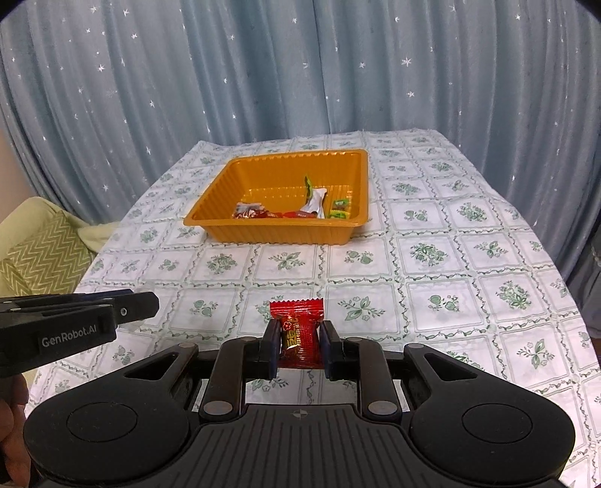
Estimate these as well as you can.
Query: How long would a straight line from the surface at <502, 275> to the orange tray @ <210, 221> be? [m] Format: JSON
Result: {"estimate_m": 0.418}
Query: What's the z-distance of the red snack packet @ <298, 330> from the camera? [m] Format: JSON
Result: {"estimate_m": 0.141}
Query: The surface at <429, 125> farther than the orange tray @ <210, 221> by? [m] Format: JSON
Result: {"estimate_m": 0.331}
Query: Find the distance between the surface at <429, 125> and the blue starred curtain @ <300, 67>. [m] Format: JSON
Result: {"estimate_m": 0.420}
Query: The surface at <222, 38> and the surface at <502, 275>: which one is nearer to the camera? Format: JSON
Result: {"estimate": "surface at <502, 275>"}
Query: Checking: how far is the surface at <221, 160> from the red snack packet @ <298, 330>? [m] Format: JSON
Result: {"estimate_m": 0.718}
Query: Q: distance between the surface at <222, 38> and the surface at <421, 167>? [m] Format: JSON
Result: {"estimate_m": 0.677}
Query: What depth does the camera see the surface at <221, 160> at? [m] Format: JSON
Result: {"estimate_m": 0.745}
